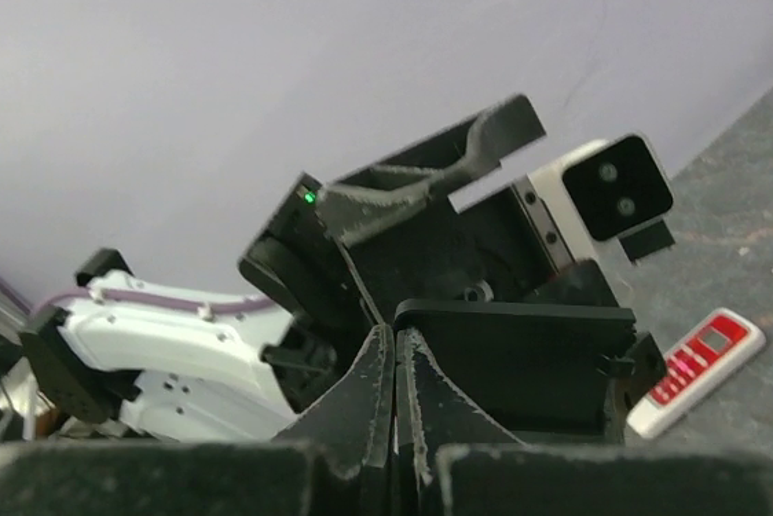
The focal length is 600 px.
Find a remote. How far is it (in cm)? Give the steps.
Pixel: (724, 341)
Endpoints: (671, 350), (707, 392)
Size in the image = √((707 − 671)² + (392 − 350)²) = 55 px
Actual size ≈ 4.9 cm
Depth = focal length × actual size / size in the image = 600 × 4.9 / 55 = 53.5 cm
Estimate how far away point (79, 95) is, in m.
0.680
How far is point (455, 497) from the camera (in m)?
0.033
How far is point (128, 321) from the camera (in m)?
0.410
